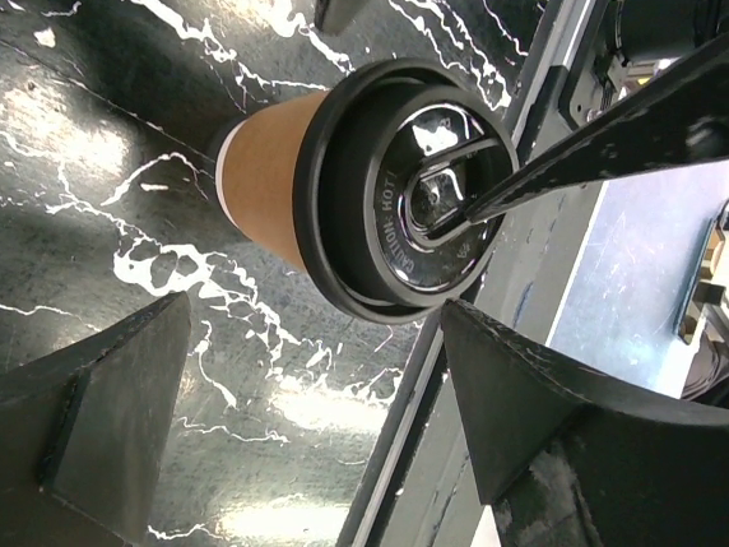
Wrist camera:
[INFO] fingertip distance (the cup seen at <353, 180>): 4.0 cm.
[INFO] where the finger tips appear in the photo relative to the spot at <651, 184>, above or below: Below.
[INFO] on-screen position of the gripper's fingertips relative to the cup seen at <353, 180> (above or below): Below.
